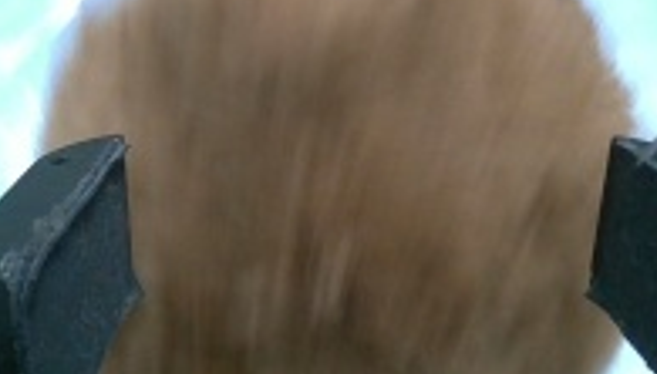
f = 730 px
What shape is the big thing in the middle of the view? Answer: It is broad and roughly rounded, with sides that curve.
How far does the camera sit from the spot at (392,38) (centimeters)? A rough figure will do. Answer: About 13 cm
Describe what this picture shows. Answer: A blurry, brown, fuzzy-looking object fills most of the view between two dark gripper jaws, with a pale, bluish-white background at the edges.
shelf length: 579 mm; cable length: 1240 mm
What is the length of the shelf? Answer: The shelf is 579 mm long.
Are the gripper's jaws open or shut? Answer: Open
